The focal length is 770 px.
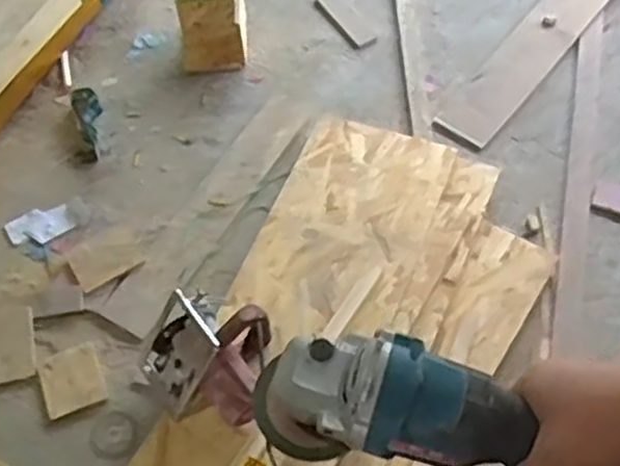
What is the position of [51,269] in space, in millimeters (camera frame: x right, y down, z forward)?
(-531, 76, 1555)

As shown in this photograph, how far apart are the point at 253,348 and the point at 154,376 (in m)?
0.201

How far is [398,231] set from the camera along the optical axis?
1545 mm

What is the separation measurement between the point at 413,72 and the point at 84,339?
96.9 centimetres

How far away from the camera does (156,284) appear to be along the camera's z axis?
5.055 feet

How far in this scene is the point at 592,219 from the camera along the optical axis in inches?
63.00

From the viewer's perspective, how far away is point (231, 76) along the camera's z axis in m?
1.850

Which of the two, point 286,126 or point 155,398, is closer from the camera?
point 155,398

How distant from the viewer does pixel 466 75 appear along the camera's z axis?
5.933 feet

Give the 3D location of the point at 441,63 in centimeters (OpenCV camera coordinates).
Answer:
(31.1, -39.8, 183.3)

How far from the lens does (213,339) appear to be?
1.258 meters

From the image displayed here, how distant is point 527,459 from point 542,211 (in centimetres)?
123.1

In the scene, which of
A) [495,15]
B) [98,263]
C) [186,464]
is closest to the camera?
[186,464]

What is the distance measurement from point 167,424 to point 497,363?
0.624 meters

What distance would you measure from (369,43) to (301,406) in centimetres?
151.6

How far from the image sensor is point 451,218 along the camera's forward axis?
1.577 m

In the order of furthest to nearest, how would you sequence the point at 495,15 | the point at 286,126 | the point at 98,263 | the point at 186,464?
the point at 495,15
the point at 286,126
the point at 98,263
the point at 186,464

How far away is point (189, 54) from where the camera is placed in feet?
6.137

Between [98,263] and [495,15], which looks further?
[495,15]

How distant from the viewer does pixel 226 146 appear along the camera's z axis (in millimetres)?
1770

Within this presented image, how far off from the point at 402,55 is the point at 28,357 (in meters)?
1.087

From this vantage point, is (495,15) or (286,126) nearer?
(286,126)

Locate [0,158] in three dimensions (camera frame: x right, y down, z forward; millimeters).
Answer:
(-704, -169, 1718)
